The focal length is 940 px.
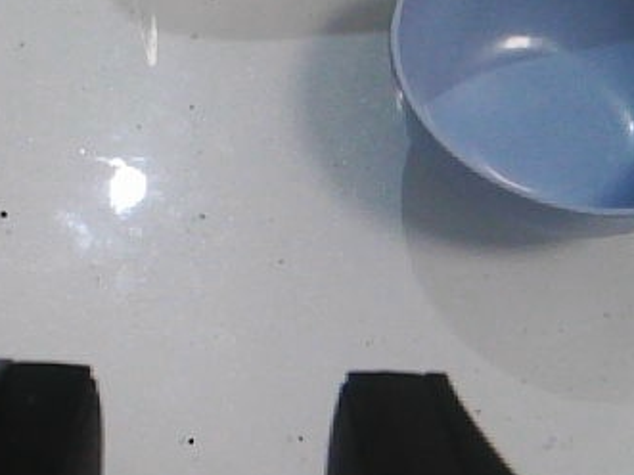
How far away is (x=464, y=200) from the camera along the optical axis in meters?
0.378

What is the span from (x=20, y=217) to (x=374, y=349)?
14.5 cm

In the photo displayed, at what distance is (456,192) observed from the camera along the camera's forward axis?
37.9cm

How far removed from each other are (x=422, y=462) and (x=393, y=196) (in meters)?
0.282

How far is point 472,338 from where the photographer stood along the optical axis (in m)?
0.350

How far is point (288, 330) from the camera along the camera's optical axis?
346 mm

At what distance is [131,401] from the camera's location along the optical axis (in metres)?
0.329

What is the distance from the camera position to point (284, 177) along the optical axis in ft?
1.233

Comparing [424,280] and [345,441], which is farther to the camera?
[424,280]

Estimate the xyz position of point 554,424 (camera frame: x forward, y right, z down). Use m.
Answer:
(0.338, 0.081, 0.064)

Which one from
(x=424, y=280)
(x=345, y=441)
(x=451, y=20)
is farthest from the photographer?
(x=451, y=20)

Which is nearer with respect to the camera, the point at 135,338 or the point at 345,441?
the point at 345,441

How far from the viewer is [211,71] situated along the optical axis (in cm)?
39.8

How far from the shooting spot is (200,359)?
33.8cm

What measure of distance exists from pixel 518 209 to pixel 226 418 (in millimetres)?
123

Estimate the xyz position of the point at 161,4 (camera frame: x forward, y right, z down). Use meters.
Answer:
(0.413, -0.069, -0.104)

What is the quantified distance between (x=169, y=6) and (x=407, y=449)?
0.345m

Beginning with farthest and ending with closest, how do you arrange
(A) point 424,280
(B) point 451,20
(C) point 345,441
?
(B) point 451,20 > (A) point 424,280 > (C) point 345,441

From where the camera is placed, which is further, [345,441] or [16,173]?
[16,173]

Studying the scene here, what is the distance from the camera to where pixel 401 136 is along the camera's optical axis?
0.389 m

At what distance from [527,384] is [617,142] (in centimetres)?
11.0

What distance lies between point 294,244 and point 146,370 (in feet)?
0.245

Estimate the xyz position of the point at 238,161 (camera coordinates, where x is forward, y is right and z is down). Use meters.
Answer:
(0.377, -0.032, -0.031)
